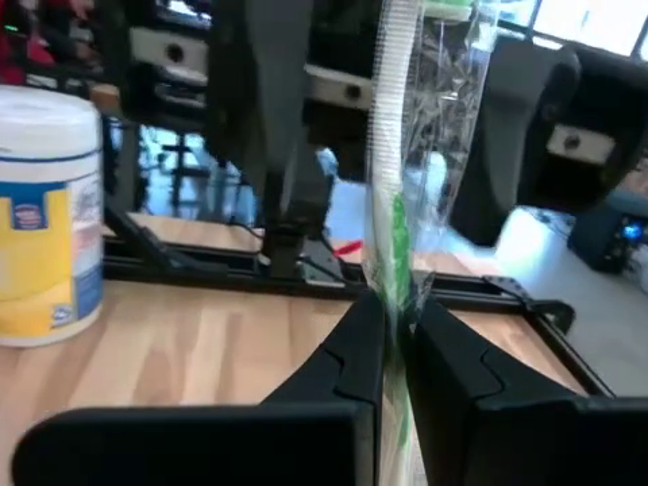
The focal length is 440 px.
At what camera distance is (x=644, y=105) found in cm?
14.8

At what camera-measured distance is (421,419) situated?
8.3 centimetres

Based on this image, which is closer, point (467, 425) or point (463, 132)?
point (467, 425)

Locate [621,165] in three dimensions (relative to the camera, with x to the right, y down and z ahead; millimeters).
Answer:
(113, -30, 157)

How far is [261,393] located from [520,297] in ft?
1.35

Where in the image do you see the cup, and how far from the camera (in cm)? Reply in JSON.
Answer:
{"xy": [19, 209], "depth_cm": 35.4}

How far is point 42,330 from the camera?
16.07 inches

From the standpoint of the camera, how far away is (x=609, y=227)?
111.90 inches

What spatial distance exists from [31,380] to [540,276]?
110.11 inches

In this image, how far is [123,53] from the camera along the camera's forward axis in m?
0.16

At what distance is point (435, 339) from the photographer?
77mm

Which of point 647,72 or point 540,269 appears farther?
point 540,269

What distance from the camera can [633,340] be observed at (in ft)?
7.13

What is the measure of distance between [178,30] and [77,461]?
6.15 inches

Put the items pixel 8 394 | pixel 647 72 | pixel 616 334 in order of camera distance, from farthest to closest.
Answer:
pixel 616 334, pixel 8 394, pixel 647 72

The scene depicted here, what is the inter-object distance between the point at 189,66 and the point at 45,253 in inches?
11.47

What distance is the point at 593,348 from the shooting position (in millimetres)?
2035

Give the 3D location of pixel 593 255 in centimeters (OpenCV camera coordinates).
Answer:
(190.6, 9.0, 294.3)
